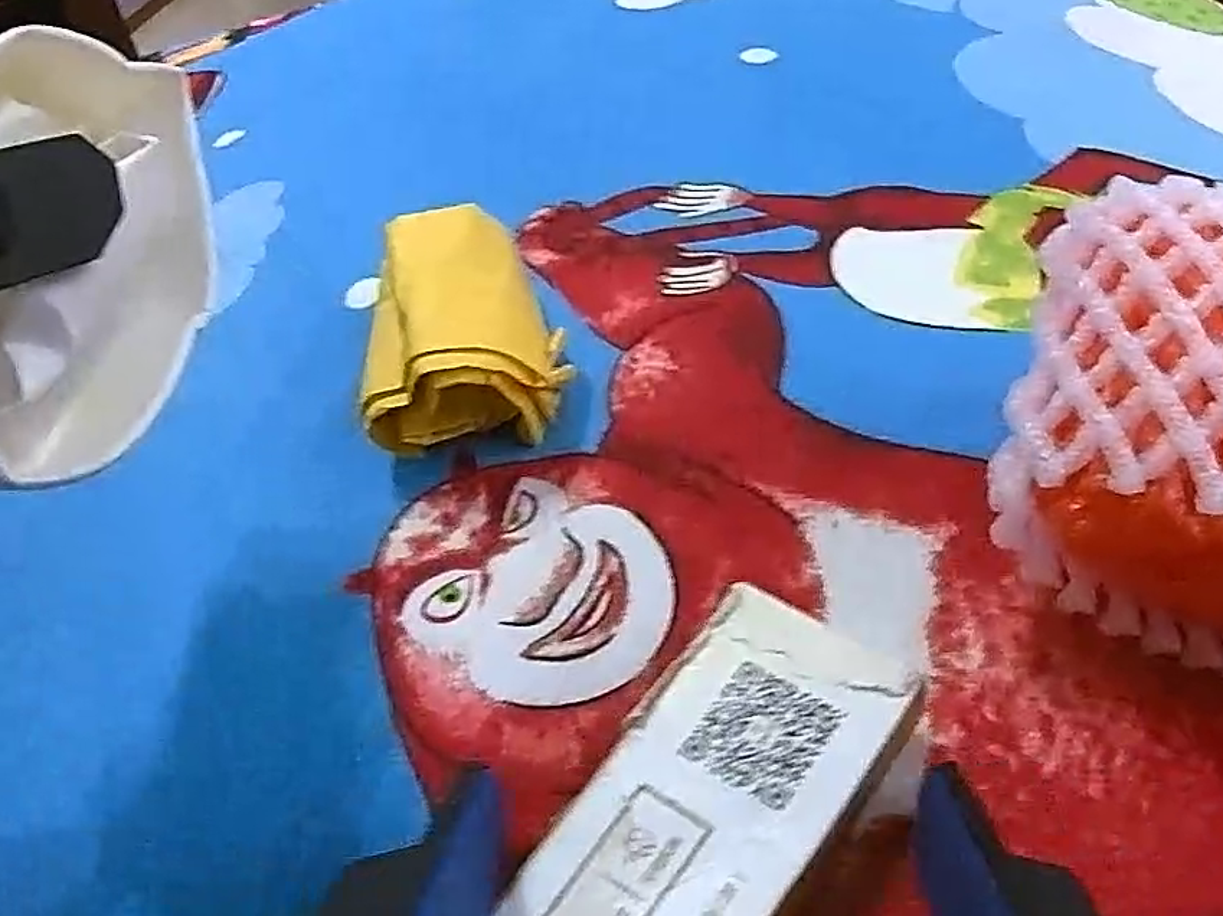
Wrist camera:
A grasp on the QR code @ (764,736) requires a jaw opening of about 1.6 centimetres.
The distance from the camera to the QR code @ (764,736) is 11.8 centimetres.
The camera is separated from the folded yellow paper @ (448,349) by 15.4 centimetres.
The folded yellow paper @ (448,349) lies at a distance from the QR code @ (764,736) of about 9.1 centimetres.
